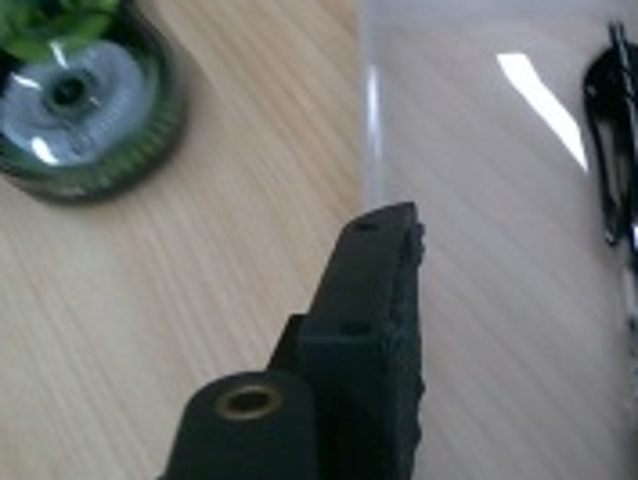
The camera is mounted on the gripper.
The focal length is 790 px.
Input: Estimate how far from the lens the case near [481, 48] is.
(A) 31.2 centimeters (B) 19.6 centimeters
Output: (B) 19.6 centimeters
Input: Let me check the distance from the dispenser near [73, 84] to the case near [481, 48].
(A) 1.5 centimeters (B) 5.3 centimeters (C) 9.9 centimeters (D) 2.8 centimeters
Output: (C) 9.9 centimeters
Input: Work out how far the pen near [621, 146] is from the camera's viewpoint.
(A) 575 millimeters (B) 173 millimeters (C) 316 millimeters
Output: (B) 173 millimeters
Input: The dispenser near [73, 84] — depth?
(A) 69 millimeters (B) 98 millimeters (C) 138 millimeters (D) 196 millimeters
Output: (D) 196 millimeters
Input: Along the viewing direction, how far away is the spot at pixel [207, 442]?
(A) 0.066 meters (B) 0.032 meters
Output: (A) 0.066 meters
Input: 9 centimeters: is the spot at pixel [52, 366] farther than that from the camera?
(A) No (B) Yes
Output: (B) Yes
